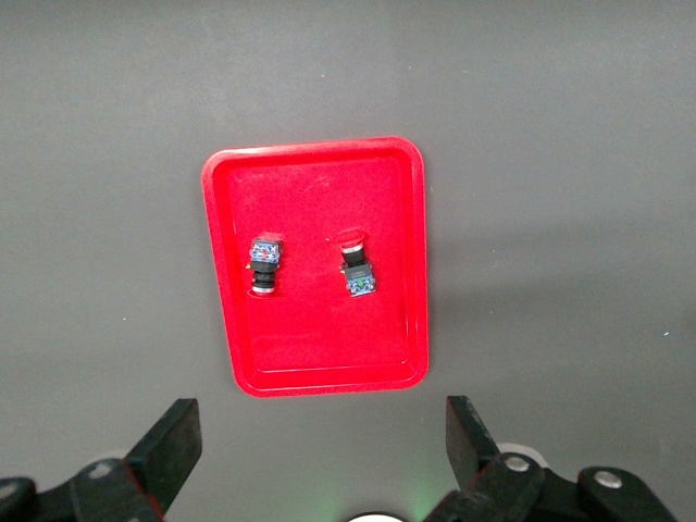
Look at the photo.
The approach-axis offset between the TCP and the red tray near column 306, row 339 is 41.8 cm.
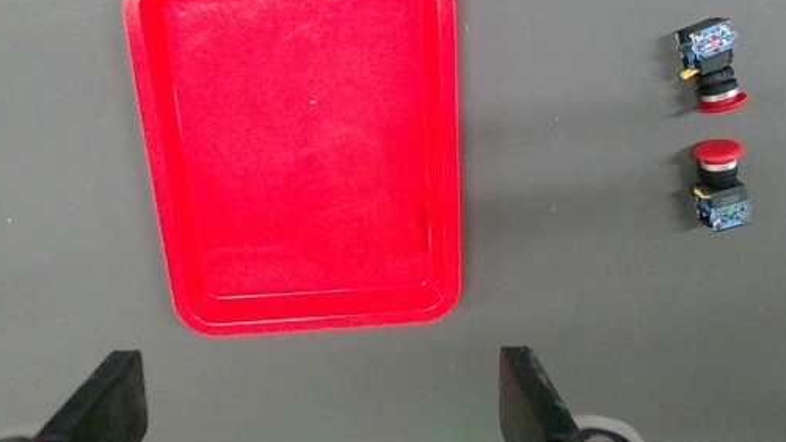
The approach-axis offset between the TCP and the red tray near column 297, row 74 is 37.1 cm.
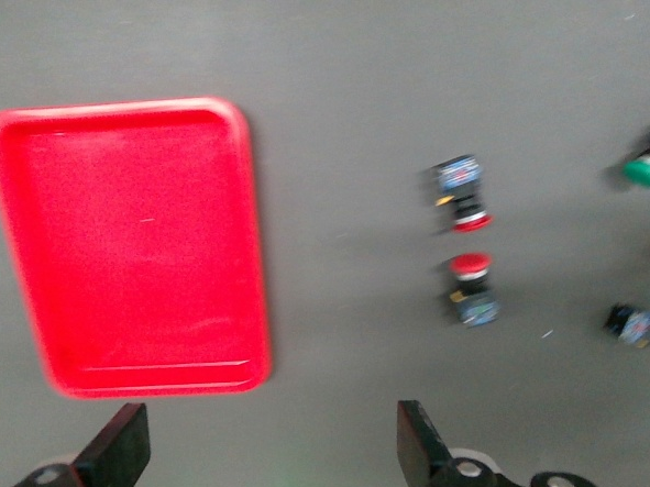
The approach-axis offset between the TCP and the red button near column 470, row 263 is 30.9 cm.
